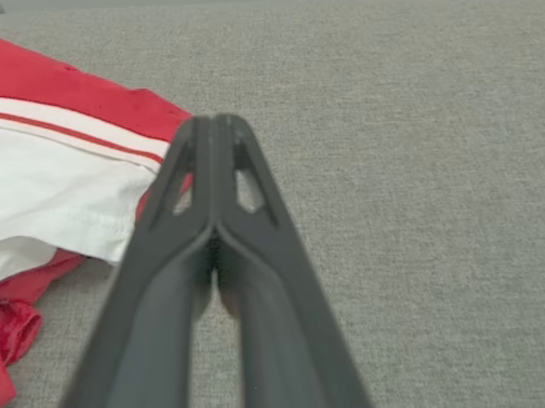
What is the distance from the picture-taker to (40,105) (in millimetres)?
284

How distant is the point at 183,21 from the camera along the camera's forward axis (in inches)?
16.69

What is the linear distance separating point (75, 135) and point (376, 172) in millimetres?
145

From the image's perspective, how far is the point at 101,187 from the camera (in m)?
0.257

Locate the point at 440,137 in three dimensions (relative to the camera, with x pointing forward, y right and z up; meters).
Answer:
(0.324, 0.085, 0.035)

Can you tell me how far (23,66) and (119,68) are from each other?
8.2cm

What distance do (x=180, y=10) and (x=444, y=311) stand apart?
0.962ft

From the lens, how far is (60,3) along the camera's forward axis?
2.273 feet

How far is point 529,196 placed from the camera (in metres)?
0.298

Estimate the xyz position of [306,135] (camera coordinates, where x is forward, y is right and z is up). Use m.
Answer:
(0.326, 0.018, 0.037)

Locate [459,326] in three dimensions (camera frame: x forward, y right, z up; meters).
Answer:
(0.257, 0.070, -0.045)

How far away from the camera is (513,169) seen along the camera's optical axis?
310 mm

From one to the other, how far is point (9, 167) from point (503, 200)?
0.730ft

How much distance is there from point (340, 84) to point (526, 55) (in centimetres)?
11.6

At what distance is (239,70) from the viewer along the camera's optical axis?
368 millimetres

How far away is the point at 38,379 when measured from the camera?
23.8 centimetres

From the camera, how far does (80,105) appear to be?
286 millimetres
